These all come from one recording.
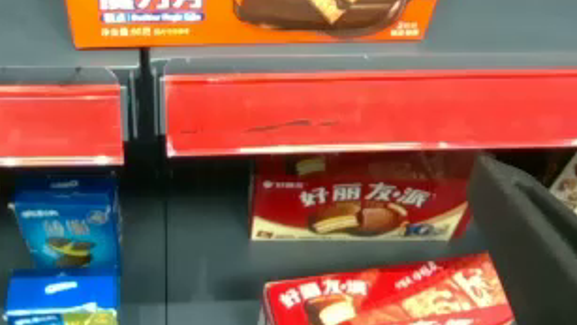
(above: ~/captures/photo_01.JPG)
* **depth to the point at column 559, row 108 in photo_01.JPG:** 348 millimeters.
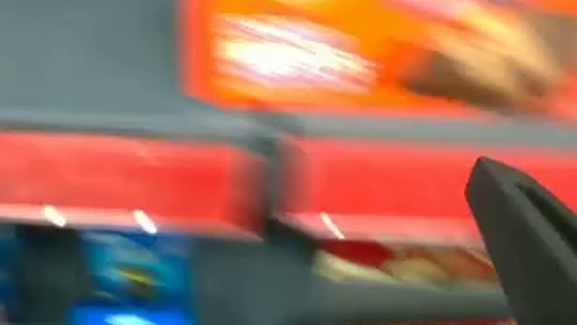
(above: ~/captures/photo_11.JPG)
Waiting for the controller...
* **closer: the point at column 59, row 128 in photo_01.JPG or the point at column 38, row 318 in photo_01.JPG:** The point at column 59, row 128 in photo_01.JPG.
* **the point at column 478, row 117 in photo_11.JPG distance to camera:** 304 millimeters.
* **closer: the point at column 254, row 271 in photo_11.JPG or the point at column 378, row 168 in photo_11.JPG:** The point at column 378, row 168 in photo_11.JPG.
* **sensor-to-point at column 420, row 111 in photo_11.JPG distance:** 301 millimeters.
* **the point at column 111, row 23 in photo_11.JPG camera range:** 324 millimeters.
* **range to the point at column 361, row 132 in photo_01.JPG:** 336 millimeters.
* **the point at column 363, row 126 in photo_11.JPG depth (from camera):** 295 millimeters.
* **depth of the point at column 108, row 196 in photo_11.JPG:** 291 millimeters.
